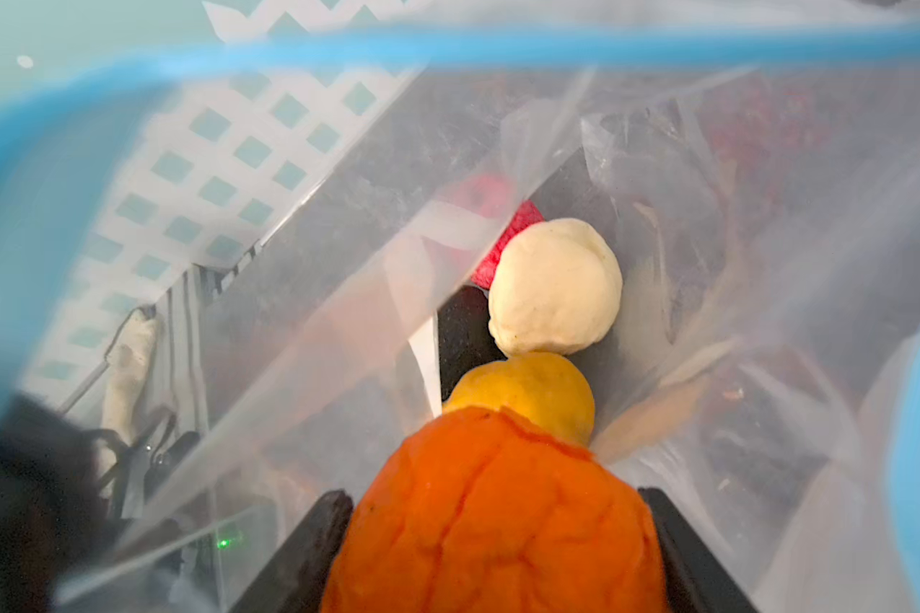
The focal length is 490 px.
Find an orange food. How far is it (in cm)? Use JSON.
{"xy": [493, 591], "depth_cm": 7.1}
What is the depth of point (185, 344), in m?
0.523
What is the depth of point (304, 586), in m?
0.076
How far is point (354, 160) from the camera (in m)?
0.490
